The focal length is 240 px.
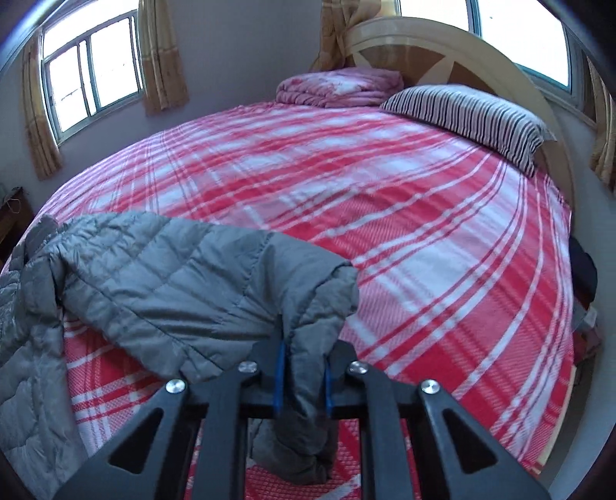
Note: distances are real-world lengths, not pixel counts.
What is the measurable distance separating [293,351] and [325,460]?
55mm

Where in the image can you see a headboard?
(443,50)

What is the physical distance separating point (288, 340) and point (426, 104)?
2.772 feet

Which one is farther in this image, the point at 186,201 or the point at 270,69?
the point at 270,69

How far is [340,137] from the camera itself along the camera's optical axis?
1.534 feet

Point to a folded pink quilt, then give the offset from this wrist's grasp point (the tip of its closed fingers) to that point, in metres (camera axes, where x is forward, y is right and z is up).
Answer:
(339, 89), offset (0.635, 0.151, 0.744)

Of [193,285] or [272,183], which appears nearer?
[193,285]

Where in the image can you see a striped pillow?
(470, 119)

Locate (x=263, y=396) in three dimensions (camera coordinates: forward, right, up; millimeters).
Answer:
(64, -12, -42)

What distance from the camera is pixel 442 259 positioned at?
0.186 meters

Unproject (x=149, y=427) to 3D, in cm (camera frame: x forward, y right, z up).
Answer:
(4.5, -4.4, -4.7)

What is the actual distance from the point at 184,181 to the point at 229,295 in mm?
327

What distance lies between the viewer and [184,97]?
54.74 inches

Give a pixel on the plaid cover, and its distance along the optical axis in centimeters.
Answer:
[424,231], 21.5 centimeters

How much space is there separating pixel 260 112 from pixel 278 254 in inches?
36.56

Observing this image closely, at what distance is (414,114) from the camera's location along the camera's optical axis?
623 mm

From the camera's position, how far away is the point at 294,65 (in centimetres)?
164.4

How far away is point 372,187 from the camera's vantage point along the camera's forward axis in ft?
0.928

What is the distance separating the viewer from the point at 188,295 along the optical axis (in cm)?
13.1

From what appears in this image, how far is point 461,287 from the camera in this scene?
16.3 centimetres

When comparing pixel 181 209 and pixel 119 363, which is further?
pixel 181 209
